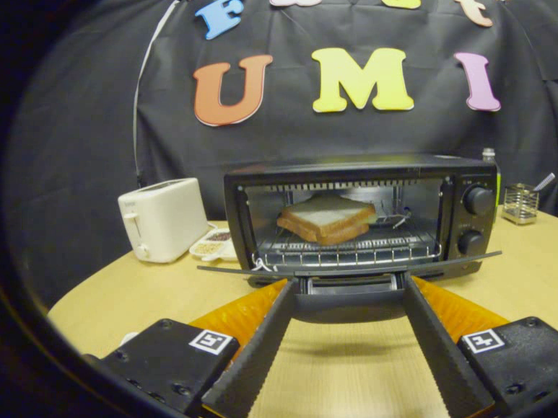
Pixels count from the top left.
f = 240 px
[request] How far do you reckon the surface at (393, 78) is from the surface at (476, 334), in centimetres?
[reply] 86.5 centimetres
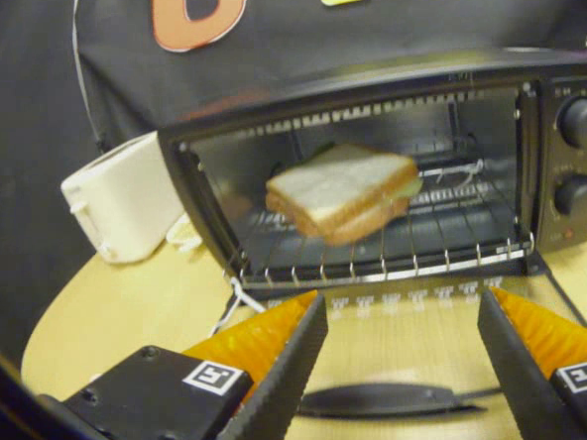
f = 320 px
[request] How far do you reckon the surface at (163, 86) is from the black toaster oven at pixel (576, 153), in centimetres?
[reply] 85.4 centimetres
